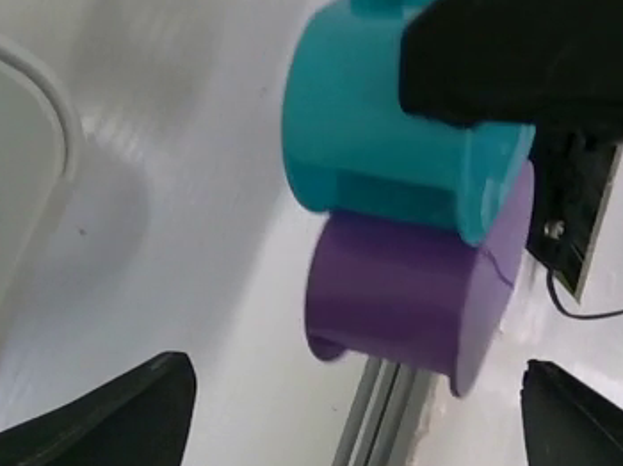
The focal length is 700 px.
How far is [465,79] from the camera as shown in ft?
0.32

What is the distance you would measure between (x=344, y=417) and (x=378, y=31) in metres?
0.20

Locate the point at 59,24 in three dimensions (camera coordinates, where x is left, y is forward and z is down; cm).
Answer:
(6.4, 19.2, -5.3)

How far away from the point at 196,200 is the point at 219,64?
0.141 feet

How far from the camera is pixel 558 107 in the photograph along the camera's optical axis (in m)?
0.09

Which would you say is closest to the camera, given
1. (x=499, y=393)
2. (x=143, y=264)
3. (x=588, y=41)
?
(x=588, y=41)

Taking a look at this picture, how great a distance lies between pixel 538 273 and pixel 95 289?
25.5 cm

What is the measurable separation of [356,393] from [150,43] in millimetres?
159

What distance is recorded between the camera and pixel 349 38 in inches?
4.63

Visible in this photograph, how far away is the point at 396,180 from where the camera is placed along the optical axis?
0.373ft

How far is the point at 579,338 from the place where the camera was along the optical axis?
428mm

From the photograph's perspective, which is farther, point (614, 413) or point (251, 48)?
point (251, 48)

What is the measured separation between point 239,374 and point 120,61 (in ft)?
0.35

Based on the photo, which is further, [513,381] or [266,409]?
[513,381]

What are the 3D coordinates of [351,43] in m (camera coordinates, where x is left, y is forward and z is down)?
(-0.007, 0.117, -0.031)

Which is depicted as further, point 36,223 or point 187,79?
point 187,79

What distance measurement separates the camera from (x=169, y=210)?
0.720ft

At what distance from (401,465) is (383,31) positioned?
0.774 feet

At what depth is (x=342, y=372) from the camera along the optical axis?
0.923ft

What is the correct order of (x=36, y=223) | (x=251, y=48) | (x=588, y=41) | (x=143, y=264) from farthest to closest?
(x=251, y=48) > (x=143, y=264) > (x=36, y=223) > (x=588, y=41)

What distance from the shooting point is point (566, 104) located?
0.09 meters

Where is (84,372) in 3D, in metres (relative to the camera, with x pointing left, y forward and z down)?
(0.064, 0.203, 0.040)

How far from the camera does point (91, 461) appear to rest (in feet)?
0.33
